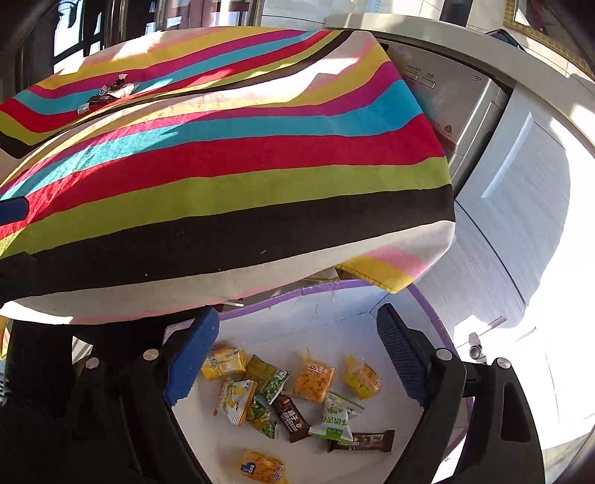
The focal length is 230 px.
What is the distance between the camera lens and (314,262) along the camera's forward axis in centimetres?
17.6

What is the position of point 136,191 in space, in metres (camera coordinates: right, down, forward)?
(-0.123, -0.042, 0.138)

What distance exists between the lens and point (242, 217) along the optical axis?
14.1 cm

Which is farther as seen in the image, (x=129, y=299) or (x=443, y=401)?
(x=129, y=299)

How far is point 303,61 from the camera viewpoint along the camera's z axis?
0.349 meters

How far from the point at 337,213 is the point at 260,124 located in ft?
0.515

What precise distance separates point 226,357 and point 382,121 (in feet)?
1.209

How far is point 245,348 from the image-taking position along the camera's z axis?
28.8 centimetres

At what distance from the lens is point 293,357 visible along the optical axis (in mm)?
291

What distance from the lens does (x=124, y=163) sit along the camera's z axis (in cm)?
15.9

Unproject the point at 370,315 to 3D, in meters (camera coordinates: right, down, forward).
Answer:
(0.117, 0.111, 0.350)

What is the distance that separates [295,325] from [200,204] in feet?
0.711

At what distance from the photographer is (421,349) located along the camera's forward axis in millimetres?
75

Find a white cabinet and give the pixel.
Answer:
(520, 209)

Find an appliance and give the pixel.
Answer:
(446,108)

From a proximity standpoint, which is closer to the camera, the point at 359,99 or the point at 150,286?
the point at 150,286

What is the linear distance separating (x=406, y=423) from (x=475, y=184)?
385mm

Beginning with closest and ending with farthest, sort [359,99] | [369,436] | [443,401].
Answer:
[443,401], [369,436], [359,99]

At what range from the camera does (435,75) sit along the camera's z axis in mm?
217
